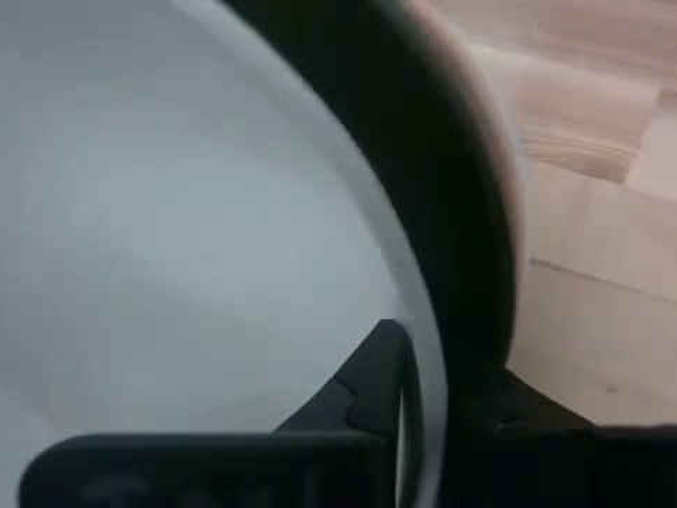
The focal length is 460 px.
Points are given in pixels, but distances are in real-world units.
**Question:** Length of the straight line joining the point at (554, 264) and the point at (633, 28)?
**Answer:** About 10.9 centimetres

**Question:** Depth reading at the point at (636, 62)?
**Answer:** About 19.4 centimetres

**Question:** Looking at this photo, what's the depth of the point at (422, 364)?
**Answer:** About 8.5 centimetres

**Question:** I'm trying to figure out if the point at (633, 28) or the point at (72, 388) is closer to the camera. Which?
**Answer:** The point at (72, 388)

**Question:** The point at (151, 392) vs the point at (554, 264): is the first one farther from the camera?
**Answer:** No

